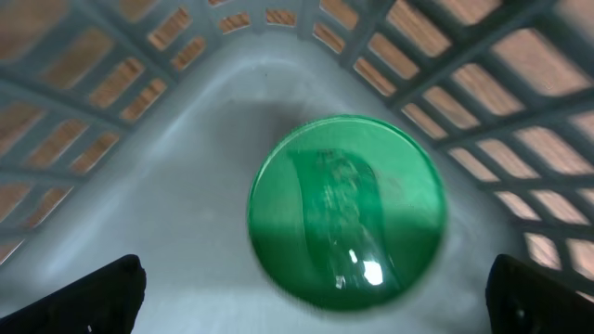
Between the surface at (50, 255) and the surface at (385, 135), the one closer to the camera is the surface at (385, 135).
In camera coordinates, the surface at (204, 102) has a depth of 194 mm.
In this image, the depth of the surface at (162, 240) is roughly 193 mm.
